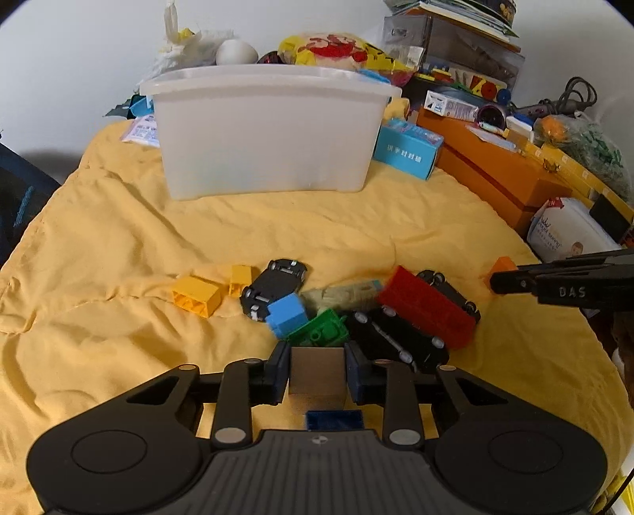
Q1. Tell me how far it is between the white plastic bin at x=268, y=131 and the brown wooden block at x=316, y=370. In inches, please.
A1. 9.6

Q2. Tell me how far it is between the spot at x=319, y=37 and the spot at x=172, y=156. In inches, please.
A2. 17.3

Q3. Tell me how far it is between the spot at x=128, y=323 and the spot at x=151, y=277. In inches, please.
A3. 1.7

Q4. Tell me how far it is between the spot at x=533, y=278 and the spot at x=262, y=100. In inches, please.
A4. 10.9

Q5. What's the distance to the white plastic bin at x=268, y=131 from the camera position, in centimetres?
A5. 27.5

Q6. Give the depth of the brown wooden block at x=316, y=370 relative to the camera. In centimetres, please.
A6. 13.5

